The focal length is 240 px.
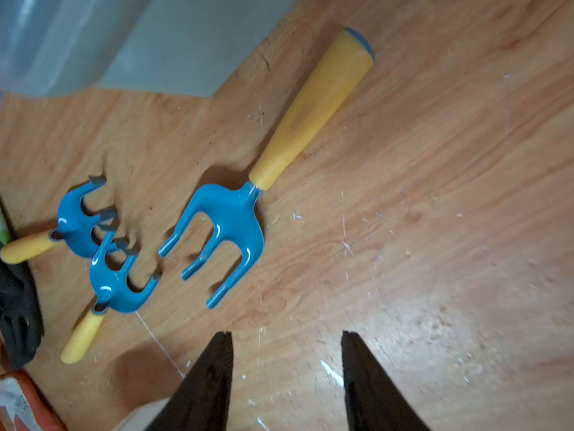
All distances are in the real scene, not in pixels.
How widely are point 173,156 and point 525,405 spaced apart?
1.005ft

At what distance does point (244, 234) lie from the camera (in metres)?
0.19

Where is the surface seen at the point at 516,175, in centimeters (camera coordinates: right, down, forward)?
(12.7, -2.1, 13.1)

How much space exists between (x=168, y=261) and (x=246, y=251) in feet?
0.32

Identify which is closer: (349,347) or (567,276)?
(349,347)

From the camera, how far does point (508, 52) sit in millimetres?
122

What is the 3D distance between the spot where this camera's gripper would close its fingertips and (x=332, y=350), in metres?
0.12

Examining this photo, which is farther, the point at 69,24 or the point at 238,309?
the point at 238,309

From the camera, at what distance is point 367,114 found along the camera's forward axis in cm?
15.2

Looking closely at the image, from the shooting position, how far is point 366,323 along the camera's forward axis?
18.0cm

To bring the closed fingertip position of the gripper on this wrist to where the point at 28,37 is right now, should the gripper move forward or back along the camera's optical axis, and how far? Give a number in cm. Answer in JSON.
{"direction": "back", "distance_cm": 1.8}

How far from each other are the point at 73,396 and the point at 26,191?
0.943 feet

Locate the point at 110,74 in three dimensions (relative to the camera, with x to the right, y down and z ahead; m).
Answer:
(-0.076, -0.057, 0.104)

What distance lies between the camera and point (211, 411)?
0.07m

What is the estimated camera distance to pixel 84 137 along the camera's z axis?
251 millimetres

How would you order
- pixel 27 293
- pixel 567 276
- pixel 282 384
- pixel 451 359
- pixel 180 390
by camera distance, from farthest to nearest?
1. pixel 27 293
2. pixel 282 384
3. pixel 451 359
4. pixel 567 276
5. pixel 180 390

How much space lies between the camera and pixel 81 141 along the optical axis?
0.25 m

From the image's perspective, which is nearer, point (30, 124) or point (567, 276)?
point (567, 276)

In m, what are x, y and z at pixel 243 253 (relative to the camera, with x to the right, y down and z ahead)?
(-0.036, 0.028, 0.197)

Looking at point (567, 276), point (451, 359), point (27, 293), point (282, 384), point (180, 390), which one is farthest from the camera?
point (27, 293)

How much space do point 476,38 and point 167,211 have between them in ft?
0.83

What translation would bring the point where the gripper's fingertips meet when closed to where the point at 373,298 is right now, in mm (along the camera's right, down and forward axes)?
(60, 7, 78)

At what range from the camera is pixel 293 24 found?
157 millimetres

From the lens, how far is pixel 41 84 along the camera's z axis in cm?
8.7

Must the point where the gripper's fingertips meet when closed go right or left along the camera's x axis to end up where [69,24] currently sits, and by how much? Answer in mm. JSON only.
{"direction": "left", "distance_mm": 73}

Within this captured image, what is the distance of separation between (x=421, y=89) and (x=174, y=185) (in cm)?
20.3
